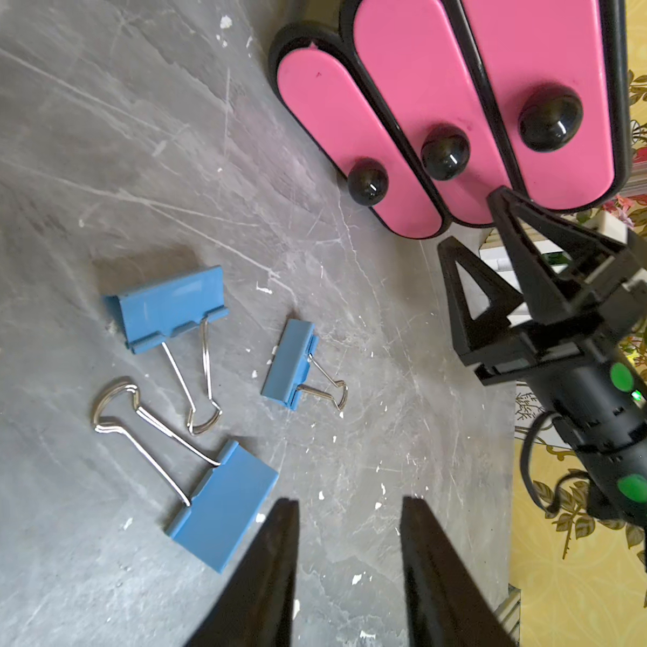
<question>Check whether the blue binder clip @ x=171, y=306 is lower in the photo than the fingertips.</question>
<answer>no</answer>
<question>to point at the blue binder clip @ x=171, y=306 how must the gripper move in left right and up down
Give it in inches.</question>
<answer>left by 3.2, up by 0.6</answer>
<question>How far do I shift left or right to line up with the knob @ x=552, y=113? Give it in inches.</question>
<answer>right by 4.3</answer>
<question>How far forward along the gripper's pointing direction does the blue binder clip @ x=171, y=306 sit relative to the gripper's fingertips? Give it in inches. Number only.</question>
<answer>3.5</answer>
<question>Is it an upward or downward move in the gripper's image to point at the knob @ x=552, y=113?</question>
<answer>up</answer>
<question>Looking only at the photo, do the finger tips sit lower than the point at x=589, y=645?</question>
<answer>no</answer>
